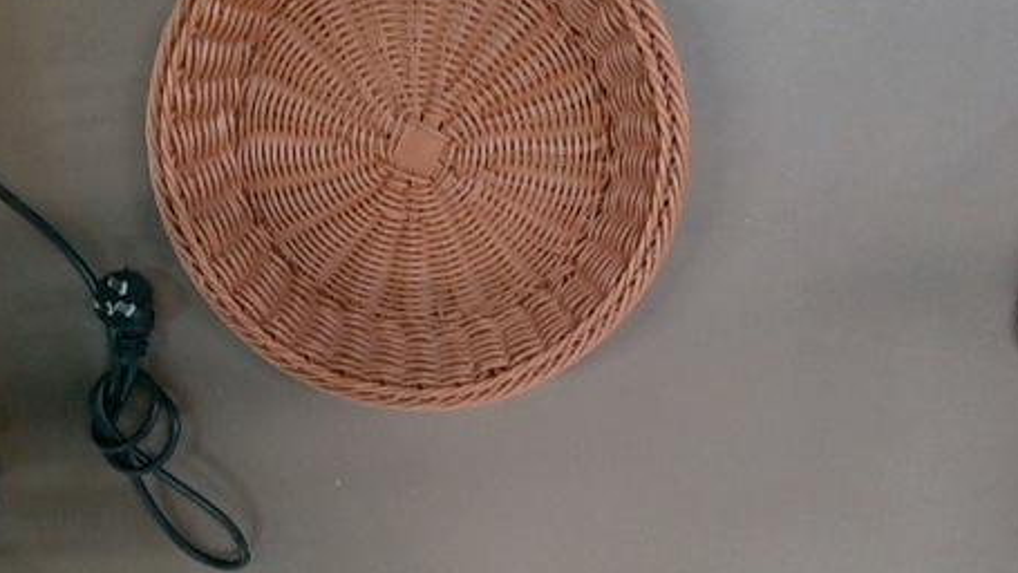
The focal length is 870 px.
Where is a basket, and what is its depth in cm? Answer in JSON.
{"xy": [417, 121], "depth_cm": 50.1}
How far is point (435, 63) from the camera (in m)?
0.49
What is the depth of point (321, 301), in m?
0.54
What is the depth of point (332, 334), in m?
0.54
